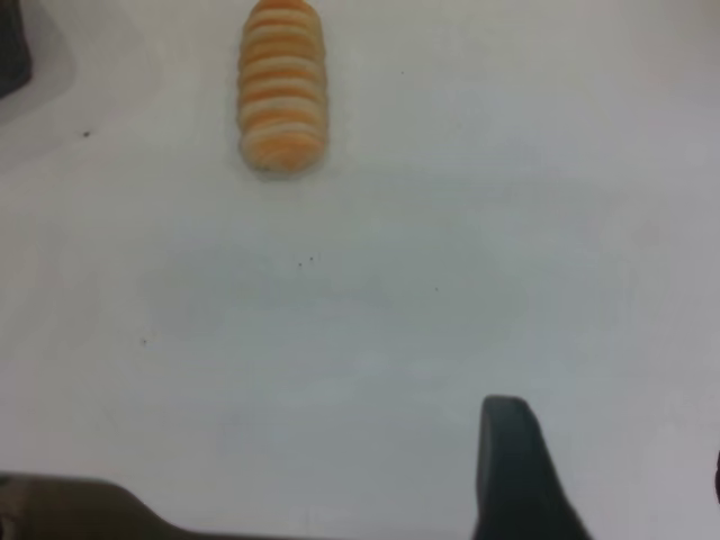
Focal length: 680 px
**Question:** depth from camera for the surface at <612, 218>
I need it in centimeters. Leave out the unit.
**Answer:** 48.7

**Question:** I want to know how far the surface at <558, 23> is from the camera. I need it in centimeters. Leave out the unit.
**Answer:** 56.6

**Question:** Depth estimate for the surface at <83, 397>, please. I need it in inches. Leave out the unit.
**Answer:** 16.8

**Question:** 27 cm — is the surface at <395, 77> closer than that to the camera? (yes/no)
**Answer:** No

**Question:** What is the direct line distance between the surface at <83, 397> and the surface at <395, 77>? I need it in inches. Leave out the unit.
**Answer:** 12.9

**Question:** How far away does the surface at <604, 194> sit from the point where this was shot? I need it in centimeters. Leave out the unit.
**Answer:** 49.5

